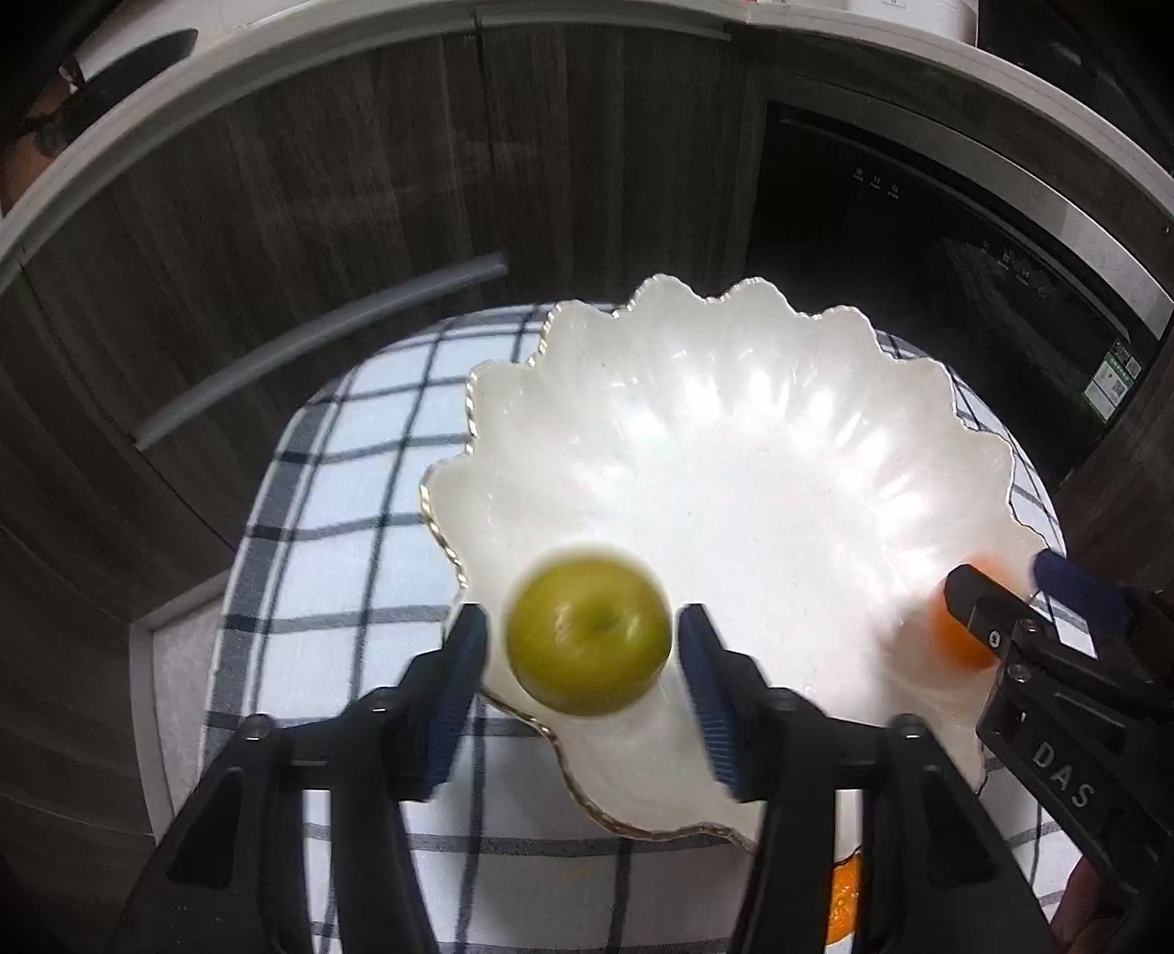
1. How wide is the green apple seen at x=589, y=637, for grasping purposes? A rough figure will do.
4 cm
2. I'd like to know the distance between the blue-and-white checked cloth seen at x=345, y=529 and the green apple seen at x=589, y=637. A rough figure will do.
18 cm
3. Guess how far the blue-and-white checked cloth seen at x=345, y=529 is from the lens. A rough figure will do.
22 cm
